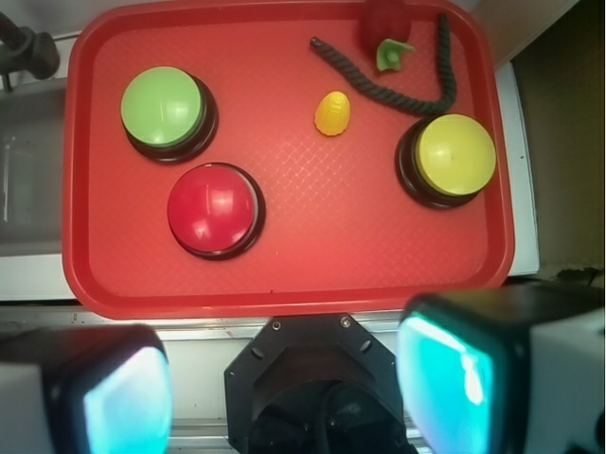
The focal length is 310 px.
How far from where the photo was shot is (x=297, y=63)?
0.293 m

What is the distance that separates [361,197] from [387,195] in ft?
0.082

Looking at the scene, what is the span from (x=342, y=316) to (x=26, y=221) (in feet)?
1.032

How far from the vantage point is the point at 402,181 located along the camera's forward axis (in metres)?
0.289

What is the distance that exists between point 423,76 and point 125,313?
356 mm

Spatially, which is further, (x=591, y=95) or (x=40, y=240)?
(x=40, y=240)

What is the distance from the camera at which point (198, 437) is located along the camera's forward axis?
0.898ft

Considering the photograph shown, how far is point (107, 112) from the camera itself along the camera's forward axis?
29.0cm

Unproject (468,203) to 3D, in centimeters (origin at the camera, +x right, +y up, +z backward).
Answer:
(17.0, 2.6, -28.9)

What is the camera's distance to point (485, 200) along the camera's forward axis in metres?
0.288

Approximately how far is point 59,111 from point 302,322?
312 mm

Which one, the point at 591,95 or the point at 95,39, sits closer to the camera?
the point at 591,95

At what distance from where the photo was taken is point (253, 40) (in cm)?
29.4

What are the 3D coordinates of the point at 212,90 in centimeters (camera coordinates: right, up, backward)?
(-7.1, 13.3, -29.1)

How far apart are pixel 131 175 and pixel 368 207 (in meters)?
0.223

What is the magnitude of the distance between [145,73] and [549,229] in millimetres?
398

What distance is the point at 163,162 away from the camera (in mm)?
286

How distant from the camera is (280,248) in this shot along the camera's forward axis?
0.285m

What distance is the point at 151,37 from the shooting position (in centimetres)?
29.4

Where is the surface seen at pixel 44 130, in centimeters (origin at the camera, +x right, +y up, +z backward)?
(-24.3, 10.0, -29.2)
